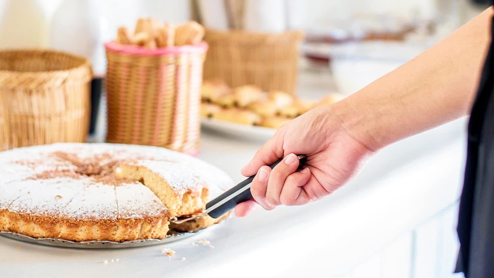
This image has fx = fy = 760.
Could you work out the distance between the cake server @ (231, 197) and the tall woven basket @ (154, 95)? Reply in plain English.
I'd say 286 mm.
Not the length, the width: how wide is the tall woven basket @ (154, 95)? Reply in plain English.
Just about 143 mm.
